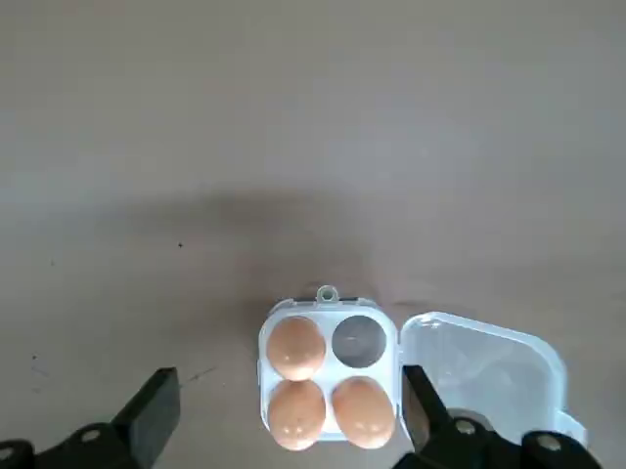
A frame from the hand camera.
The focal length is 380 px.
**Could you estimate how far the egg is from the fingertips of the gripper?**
10.5 centimeters

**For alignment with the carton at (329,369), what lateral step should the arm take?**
right by 1.9 centimeters

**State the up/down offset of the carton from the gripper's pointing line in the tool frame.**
down by 6.1 centimeters

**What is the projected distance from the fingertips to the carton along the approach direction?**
12.3 centimeters

